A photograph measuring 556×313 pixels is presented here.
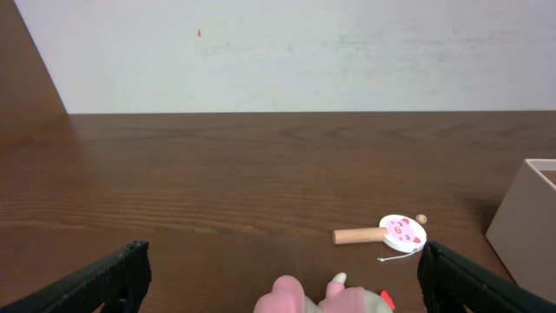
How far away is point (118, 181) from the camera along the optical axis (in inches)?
16.61

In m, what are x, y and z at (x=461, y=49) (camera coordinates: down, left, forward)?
(-0.201, -0.340, 0.523)

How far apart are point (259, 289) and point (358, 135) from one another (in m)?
0.340

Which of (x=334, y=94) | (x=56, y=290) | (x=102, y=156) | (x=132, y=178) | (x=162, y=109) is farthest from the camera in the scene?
(x=162, y=109)

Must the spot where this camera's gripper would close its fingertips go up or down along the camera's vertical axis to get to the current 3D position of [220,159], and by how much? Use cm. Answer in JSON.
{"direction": "up", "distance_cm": 3.0}

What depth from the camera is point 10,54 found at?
53.8cm

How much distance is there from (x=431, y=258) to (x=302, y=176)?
331mm

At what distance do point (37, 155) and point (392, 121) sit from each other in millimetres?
659

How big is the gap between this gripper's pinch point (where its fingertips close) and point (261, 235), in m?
0.234

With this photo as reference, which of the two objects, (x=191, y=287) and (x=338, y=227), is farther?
(x=338, y=227)

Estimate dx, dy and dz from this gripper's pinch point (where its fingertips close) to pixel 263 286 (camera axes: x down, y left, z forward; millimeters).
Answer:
(89, 15, 173)

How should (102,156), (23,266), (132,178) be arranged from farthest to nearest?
(102,156), (132,178), (23,266)

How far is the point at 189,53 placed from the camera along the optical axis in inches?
22.08

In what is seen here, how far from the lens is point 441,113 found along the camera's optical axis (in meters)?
0.576

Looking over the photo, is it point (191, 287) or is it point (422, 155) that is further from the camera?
point (422, 155)

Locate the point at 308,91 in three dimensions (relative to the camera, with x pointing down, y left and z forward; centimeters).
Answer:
(-13.6, -5.9, 58.4)

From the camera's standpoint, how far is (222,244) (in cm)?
31.3

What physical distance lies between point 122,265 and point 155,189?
34.6cm

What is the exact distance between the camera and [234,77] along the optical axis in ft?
1.901

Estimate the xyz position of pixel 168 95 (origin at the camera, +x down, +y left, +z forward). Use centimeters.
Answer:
(-13.5, 24.1, 61.0)

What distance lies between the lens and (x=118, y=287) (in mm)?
79

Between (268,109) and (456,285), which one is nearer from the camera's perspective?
(456,285)

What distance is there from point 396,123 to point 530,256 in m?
0.339

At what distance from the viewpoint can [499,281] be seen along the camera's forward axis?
6.7cm

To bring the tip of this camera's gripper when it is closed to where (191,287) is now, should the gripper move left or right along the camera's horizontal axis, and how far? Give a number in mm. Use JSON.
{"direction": "left", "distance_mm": 84}

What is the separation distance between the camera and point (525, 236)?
24.9 centimetres

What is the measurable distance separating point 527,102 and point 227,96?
0.615 meters
